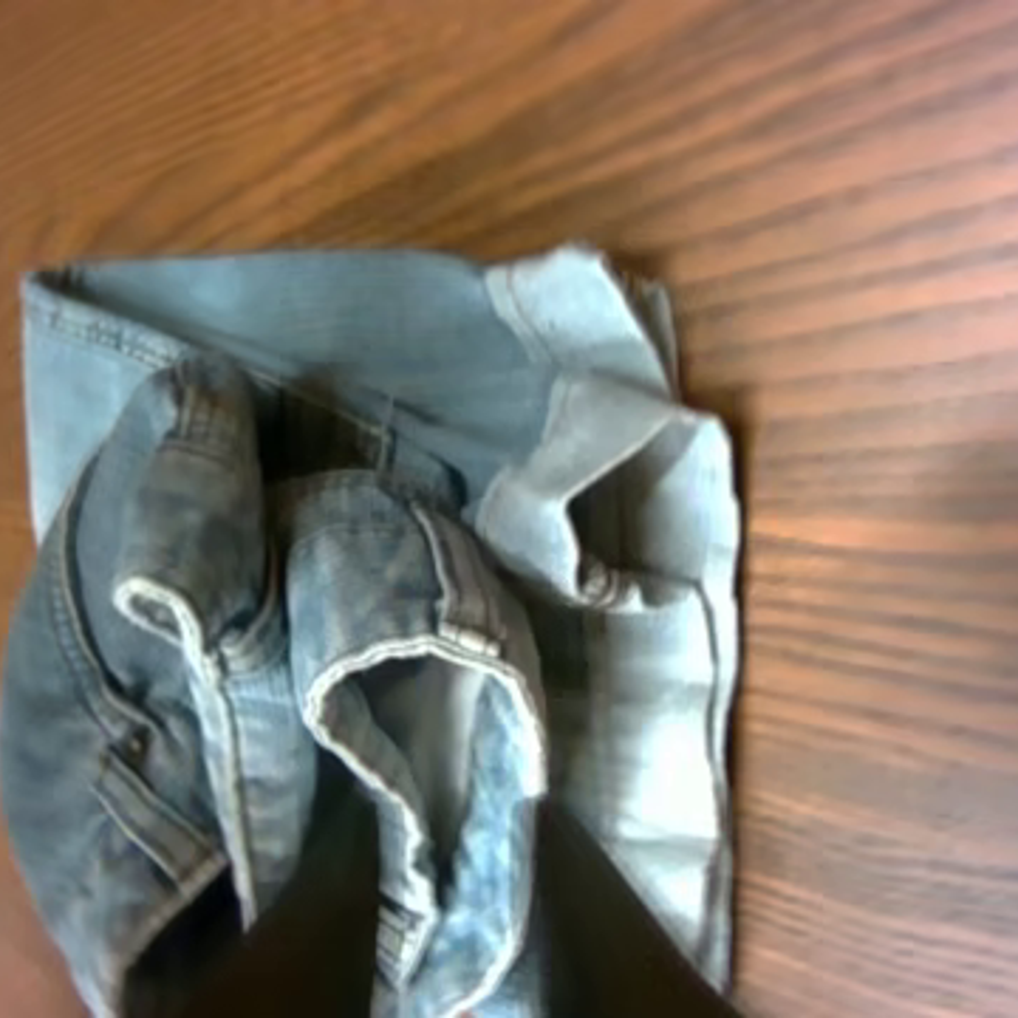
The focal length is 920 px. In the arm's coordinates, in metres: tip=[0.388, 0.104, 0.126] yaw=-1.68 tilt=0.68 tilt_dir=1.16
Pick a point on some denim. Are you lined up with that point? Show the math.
Denim: at (383, 499)
Where the gripper would land if it went straight down: (834, 550)
Error right in the image ≈ -0.077 m
Error up in the image ≈ 0.012 m
Image right, in the arm's axes = (cos(yaw), sin(yaw)) = (cos(-1.68), sin(-1.68)) = (-0.109, -0.994)
Image up, in the arm's axes = (-sin(yaw), cos(yaw)) = (0.994, -0.109)
Move = error right × image right + error up × image up = -0.077 × (-0.109, -0.994) + 0.012 × (0.994, -0.109) = (0.020, 0.075) m
Target = tip + move = (0.388, 0.104) + (0.020, 0.075) = (0.408, 0.179) m
Distance to move = √(0.020² + 0.075²) = 0.078 m
Lined up (within 0.02 m)? 0.078 ≥ 0.02, so no
